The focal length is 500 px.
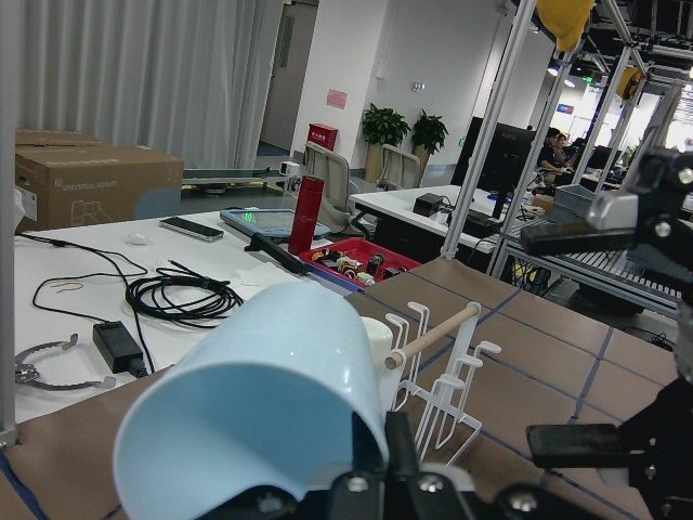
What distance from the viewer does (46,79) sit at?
3.084 m

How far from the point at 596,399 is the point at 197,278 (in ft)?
2.706

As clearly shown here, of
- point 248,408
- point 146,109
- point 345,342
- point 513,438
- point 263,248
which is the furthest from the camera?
point 146,109

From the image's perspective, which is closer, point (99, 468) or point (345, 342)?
point (345, 342)

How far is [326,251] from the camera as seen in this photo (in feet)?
4.536

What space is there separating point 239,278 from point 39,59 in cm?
275.4

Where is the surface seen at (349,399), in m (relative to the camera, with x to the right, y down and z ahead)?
(0.000, 0.035, 0.125)

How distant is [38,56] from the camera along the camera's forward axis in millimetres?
3004

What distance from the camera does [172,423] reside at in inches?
5.91

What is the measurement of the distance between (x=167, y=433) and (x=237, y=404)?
0.029 metres

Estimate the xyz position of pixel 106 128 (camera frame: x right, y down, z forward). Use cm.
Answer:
(-171.9, -92.1, 351.6)

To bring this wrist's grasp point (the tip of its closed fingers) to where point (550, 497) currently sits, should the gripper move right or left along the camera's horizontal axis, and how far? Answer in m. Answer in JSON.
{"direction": "right", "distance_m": 0.031}

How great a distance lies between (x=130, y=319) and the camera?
0.909 meters

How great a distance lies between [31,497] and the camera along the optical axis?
45.5 cm

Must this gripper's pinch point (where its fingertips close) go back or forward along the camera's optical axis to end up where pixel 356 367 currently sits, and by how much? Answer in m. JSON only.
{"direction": "back", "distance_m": 0.019}

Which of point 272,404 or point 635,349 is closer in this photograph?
point 272,404

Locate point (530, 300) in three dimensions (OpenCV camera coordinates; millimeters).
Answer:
(465, 107, 1302)

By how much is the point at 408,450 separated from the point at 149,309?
0.902 m

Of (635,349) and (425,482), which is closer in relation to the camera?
(425,482)

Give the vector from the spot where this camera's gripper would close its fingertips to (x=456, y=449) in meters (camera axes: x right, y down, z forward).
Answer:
(0.130, 0.197, 0.513)

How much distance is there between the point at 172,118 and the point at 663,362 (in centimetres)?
377.5

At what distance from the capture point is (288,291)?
17.6 cm

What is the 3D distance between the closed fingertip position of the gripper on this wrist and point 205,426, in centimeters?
5.9

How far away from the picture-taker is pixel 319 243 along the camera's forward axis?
149.7cm

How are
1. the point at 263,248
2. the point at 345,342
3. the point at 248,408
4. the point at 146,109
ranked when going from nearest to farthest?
the point at 345,342 < the point at 248,408 < the point at 263,248 < the point at 146,109

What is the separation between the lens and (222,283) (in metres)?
1.098
